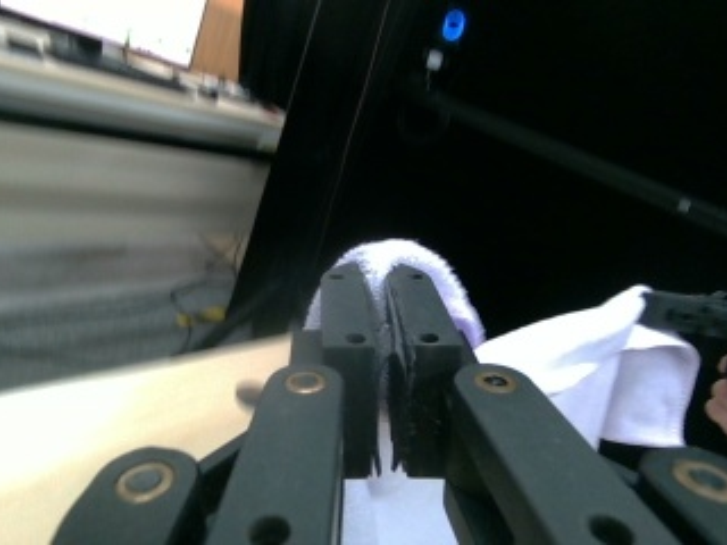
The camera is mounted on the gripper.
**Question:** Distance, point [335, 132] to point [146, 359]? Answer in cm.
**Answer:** Measured point to point, point [335, 132] and point [146, 359] are 92.7 cm apart.

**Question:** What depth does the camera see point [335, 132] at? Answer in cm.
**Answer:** The range from the camera to point [335, 132] is 147.2 cm.

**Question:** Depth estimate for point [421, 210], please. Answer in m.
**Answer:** Point [421, 210] sits 1.528 m from the camera.

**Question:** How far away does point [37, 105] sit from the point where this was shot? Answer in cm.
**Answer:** The range from the camera to point [37, 105] is 116.9 cm.

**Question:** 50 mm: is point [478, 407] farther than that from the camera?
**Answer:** yes

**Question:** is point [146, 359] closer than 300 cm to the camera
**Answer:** yes

